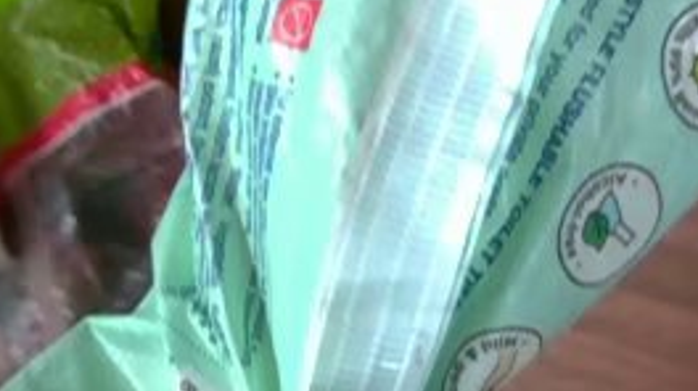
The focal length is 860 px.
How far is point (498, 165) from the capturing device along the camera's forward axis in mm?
80

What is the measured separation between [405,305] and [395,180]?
0.040 ft

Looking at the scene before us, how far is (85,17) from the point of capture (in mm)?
247

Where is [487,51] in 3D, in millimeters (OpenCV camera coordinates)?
(13, -13, 79)

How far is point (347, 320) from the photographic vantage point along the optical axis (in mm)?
84

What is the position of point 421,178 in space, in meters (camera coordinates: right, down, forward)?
(0.007, -0.002, 0.082)

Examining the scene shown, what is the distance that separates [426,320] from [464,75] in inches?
0.93

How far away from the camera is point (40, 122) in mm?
249

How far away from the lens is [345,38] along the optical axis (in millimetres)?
84

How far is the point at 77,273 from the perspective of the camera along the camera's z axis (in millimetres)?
244

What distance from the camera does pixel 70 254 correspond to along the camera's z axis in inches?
9.67

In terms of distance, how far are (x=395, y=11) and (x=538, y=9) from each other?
0.013 meters

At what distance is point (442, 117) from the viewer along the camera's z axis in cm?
8.1

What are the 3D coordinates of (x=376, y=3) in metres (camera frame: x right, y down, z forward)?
(0.003, -0.018, 0.083)

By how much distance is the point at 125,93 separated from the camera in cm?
23.9
